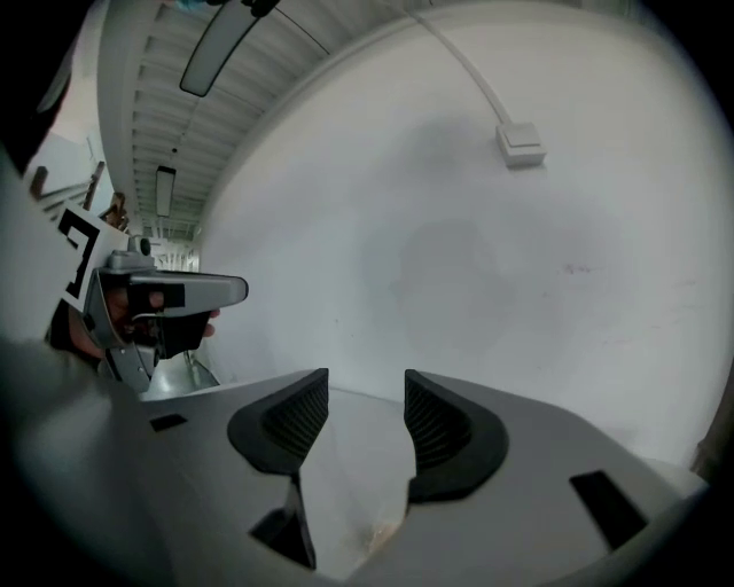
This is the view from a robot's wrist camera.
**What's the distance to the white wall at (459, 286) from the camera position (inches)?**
Close to 13.3 inches.

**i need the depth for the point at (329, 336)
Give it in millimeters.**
I'd say 534 millimeters.

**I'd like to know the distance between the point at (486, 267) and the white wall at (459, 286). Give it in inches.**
Somewhere around 2.6 inches.

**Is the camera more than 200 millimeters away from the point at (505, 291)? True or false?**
True.

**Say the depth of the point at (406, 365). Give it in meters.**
About 0.406 meters.

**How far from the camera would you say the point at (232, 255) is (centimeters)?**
101.9 centimeters.

